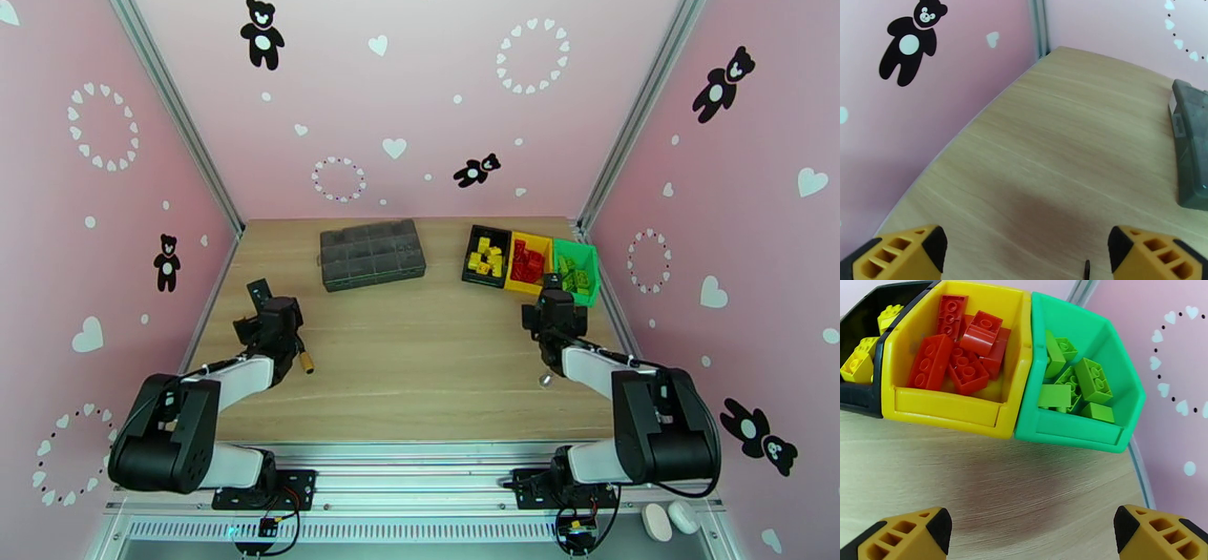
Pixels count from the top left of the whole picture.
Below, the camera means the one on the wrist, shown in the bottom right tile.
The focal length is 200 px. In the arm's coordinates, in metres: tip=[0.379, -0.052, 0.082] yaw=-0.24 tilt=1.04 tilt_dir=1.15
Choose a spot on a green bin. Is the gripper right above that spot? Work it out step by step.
Green bin: at (1074, 430)
Where the gripper would land: (1007, 524)
Gap right in the image ≈ 0.049 m
Gap up in the image ≈ 0.078 m
Image right, in the arm's axes = (cos(yaw), sin(yaw)) = (cos(-0.24), sin(-0.24)) = (0.971, -0.238)
Image up, in the arm's axes = (-sin(yaw), cos(yaw)) = (0.238, 0.971)
Move = gap right * image right + gap up * image up = 0.049 * (0.971, -0.238) + 0.078 * (0.238, 0.971) = (0.066, 0.064) m
Target = tip + move = (0.379, -0.052) + (0.066, 0.064) = (0.445, 0.012) m
Length of the move = sqrt(0.066^2 + 0.064^2) = 0.092 m
Lined up (within 0.02 m)? 0.092 >= 0.02, so no
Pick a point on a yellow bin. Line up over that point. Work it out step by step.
Yellow bin: at (945, 406)
Where the gripper would land: (1007, 524)
Gap right in the image ≈ -0.061 m
Gap up in the image ≈ 0.080 m
Image right, in the arm's axes = (cos(yaw), sin(yaw)) = (cos(-0.24), sin(-0.24)) = (0.971, -0.238)
Image up, in the arm's axes = (-sin(yaw), cos(yaw)) = (0.238, 0.971)
Move = gap right * image right + gap up * image up = -0.061 * (0.971, -0.238) + 0.080 * (0.238, 0.971) = (-0.040, 0.092) m
Target = tip + move = (0.379, -0.052) + (-0.040, 0.092) = (0.339, 0.040) m
Length of the move = sqrt((-0.040)^2 + 0.092^2) = 0.100 m
Lined up before the move (within 0.02 m)? 0.100 >= 0.02, so no
